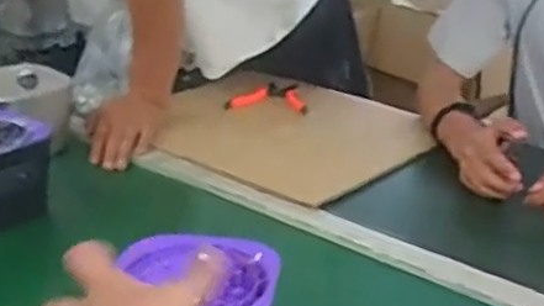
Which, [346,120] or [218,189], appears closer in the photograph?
[218,189]

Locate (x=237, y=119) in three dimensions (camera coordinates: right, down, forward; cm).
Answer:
(-5.4, -5.3, 122.6)

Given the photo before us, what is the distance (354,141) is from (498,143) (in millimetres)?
241

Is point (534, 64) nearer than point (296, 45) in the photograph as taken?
Yes

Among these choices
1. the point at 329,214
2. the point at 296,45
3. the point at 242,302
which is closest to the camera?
the point at 242,302

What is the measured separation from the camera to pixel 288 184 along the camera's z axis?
3.375 feet

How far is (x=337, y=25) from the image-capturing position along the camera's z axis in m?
1.421

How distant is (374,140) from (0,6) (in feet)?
3.055

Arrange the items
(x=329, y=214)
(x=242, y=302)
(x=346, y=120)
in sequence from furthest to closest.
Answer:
(x=346, y=120) > (x=329, y=214) > (x=242, y=302)

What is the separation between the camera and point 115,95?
1.259m

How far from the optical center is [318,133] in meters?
1.188

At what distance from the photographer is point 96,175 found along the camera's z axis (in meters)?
1.074

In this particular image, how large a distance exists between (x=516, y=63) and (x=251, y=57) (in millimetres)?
442

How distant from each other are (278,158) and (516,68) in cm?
43.4

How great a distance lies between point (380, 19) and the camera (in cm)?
252.6

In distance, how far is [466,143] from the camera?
1006mm

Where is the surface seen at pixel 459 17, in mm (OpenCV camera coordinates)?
(298, -214, 1235)

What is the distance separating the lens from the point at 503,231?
99.0cm

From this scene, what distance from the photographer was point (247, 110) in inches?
49.80

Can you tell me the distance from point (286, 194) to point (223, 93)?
1.196 feet

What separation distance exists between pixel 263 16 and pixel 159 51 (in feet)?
0.630

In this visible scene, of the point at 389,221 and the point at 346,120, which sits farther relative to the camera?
the point at 346,120

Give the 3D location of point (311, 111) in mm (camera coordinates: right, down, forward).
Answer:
(65, -67, 1271)
